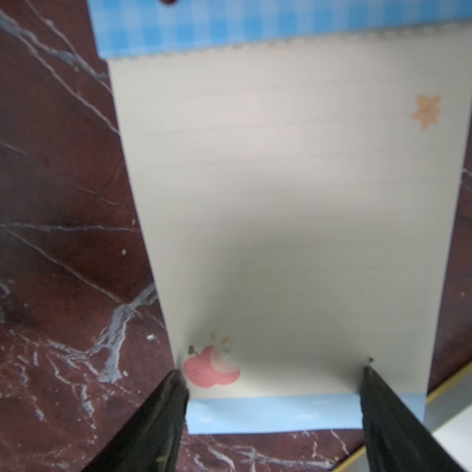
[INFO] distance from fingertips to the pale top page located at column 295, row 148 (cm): 7.6
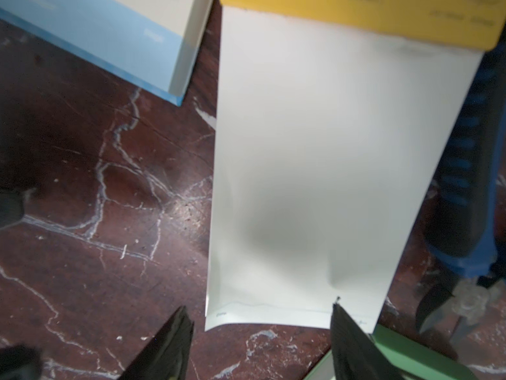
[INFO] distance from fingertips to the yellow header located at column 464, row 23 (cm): 12.6
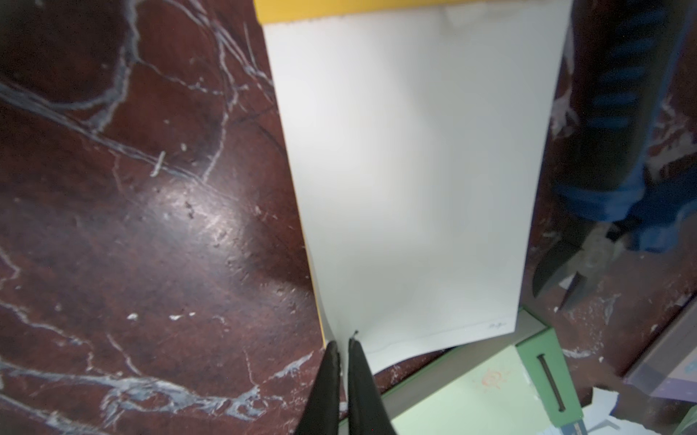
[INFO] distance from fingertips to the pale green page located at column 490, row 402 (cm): 10.3
